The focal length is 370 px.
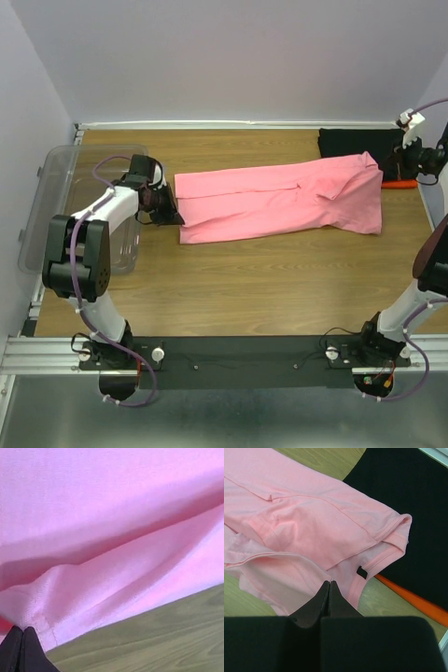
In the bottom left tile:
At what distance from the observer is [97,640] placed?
25.2 cm

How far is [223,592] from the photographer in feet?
1.105

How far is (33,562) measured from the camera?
0.184 metres

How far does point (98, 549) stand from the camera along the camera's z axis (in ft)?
0.691

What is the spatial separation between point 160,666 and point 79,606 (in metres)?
0.159

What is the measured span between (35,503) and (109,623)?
11.3 cm

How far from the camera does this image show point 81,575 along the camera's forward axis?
0.201 meters

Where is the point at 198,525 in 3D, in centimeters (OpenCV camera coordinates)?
(5.3, -2.1, 24.8)

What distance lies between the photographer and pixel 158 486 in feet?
0.716

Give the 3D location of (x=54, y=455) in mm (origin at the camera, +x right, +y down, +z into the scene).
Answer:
(-26, -46, 166)

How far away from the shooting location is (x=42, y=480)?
16.6 cm

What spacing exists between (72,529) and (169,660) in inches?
7.54

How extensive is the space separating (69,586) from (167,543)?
69mm

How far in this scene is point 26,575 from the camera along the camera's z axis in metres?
0.185

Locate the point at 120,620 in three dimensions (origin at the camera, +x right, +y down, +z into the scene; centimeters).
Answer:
(0.5, 3.9, 24.2)

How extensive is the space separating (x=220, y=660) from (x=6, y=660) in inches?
13.79

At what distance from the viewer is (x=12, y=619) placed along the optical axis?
16.7 centimetres
